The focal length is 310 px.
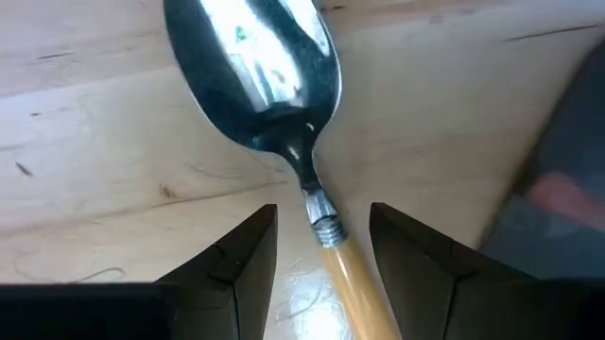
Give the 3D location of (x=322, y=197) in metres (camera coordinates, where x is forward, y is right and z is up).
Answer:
(0.115, 0.008, -0.011)

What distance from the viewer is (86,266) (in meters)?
0.120

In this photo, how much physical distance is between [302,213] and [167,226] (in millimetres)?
52

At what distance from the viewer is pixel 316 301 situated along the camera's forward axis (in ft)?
0.474

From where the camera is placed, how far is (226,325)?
0.054 metres

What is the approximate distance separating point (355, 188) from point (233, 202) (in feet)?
0.155

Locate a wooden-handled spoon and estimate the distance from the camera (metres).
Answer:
(275, 90), 0.096 metres

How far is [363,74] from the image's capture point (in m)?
0.103

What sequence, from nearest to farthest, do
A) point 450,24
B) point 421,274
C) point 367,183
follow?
point 421,274
point 450,24
point 367,183

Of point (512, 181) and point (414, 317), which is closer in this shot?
point (414, 317)

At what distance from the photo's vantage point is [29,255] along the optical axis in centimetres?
11.5

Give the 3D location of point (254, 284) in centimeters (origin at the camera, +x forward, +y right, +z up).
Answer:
(7.2, -1.1, -2.7)

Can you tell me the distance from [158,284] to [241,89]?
7.1cm

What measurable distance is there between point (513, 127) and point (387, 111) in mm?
55

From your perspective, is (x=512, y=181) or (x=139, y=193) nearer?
(x=139, y=193)

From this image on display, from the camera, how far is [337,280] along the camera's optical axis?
0.439ft

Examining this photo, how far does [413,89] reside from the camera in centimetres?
10.8

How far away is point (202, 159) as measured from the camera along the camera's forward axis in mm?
108
